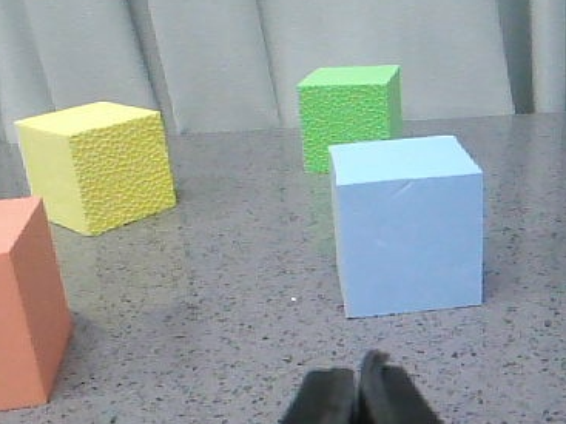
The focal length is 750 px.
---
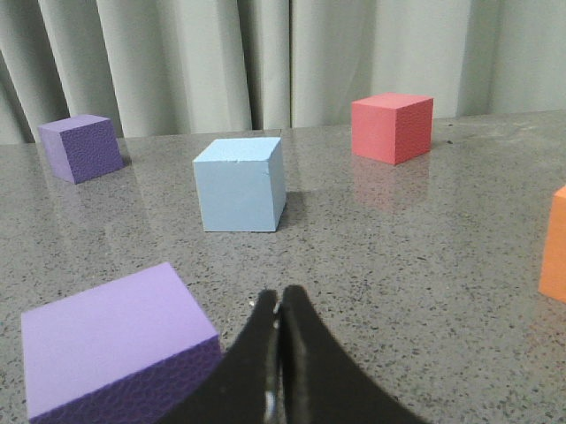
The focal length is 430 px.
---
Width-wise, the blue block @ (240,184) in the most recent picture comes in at 7.6 centimeters.
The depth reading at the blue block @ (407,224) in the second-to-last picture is 31.0 centimeters.
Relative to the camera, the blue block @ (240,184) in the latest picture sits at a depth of 33.3 centimeters.
